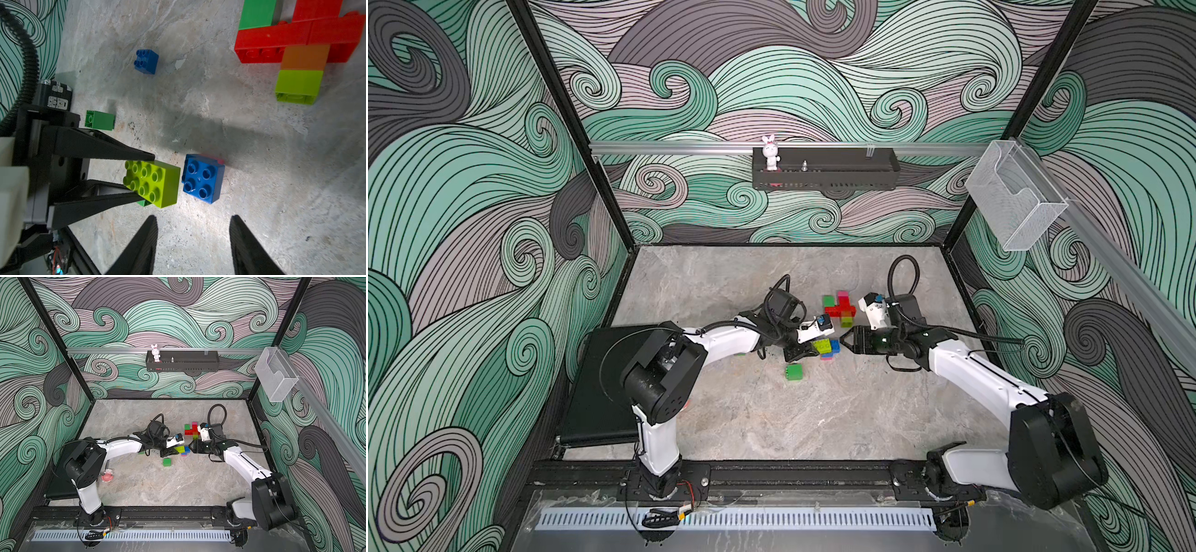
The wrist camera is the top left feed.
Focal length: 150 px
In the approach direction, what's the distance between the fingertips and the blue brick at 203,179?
About 5 cm
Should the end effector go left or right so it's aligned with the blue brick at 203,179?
Right
